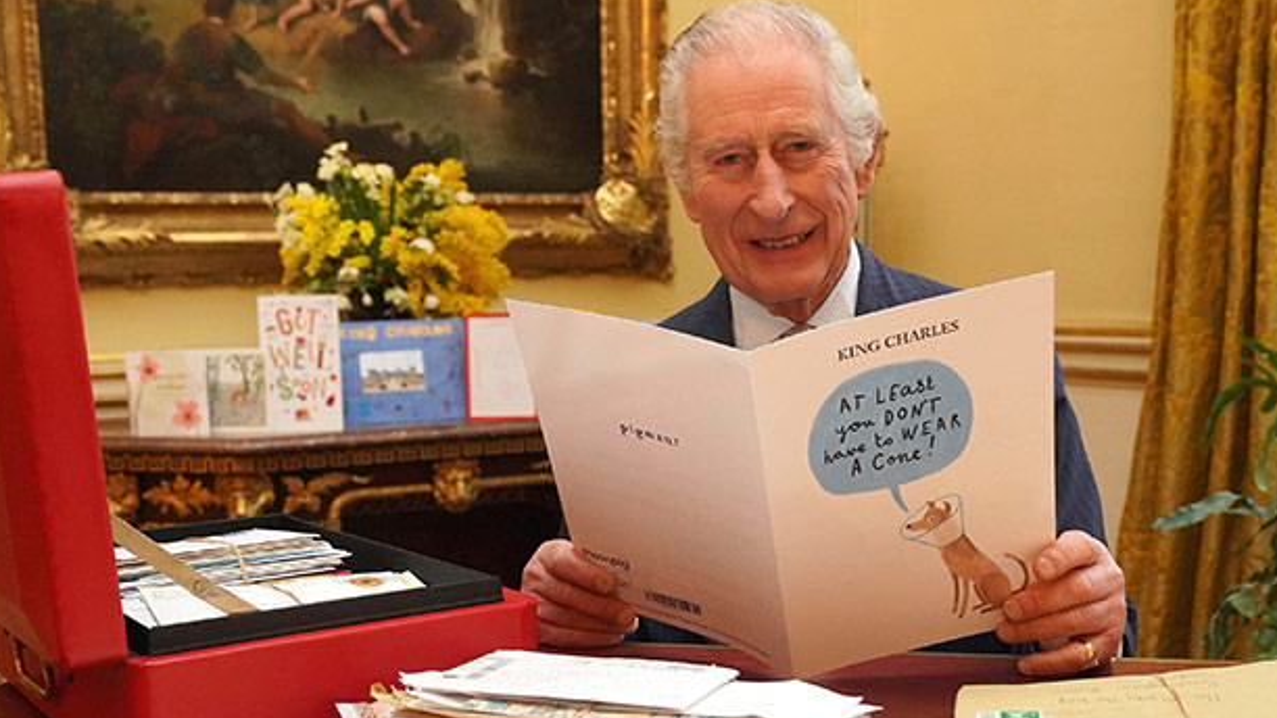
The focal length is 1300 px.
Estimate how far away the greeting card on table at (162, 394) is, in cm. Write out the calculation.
Endpoints: (167, 350), (167, 437)
Physical span ≈ 19.7 cm
Apparent span = 437 - 350 = 87 px
Depth = focal length · physical span / apparent span = 1300 · 19.7 / 87 = 294.4 cm
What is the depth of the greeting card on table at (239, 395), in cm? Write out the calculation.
Endpoints: (235, 348), (235, 431)
Physical span ≈ 18.9 cm
Apparent span = 431 - 348 = 83 px
Depth = focal length · physical span / apparent span = 1300 · 18.9 / 83 = 296.0 cm
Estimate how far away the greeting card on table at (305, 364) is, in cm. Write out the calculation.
Endpoints: (297, 295), (303, 434)
Physical span ≈ 31.5 cm
Apparent span = √((303 - 297)² + (434 - 295)²) = 139 px
Depth = focal length · physical span / apparent span = 1300 · 31.5 / 139 = 294.6 cm
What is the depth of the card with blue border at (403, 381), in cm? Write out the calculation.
Endpoints: (341, 374), (466, 374)
Physical span ≈ 29.7 cm
Apparent span = 466 - 341 = 125 px
Depth = focal length · physical span / apparent span = 1300 · 29.7 / 125 = 308.9 cm
